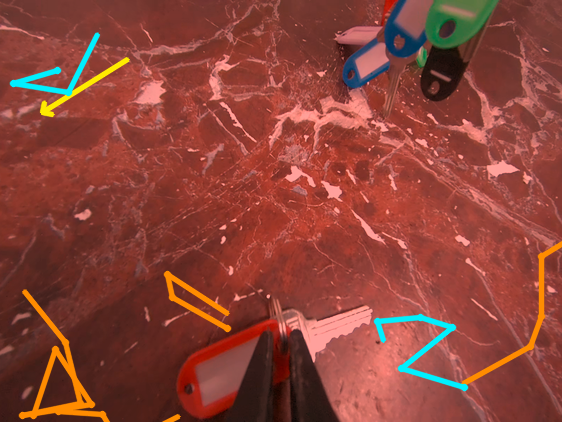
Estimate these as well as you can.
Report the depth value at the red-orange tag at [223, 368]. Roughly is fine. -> about 0.09 m
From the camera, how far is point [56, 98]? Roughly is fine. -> about 0.13 m
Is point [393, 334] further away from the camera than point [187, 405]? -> yes
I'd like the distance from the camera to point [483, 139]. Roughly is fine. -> about 0.18 m
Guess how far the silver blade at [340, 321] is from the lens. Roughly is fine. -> about 0.11 m
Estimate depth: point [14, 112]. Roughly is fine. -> about 0.13 m
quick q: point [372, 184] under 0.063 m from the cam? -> no
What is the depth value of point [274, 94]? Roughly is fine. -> about 0.16 m
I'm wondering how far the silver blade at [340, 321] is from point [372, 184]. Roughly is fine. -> about 0.08 m
